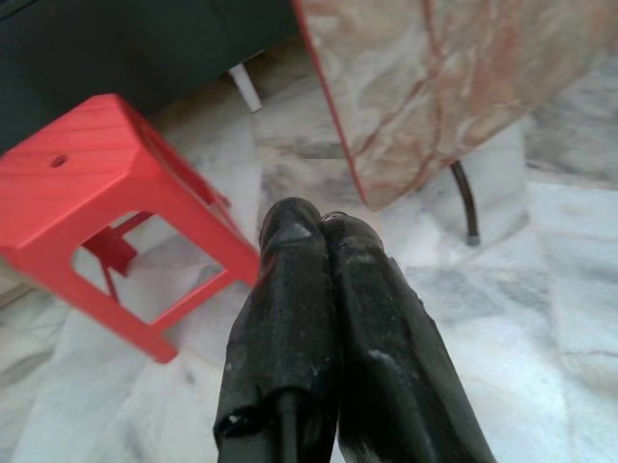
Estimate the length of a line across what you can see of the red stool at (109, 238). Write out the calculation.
Real size ≈ 35.8 cm
Endpoints: (55, 293), (185, 163)
Apparent size = √((185 - 55)² + (293 - 163)²) = 184 px
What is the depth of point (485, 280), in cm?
77.9
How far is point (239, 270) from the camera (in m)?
0.82
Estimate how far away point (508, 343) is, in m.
0.71
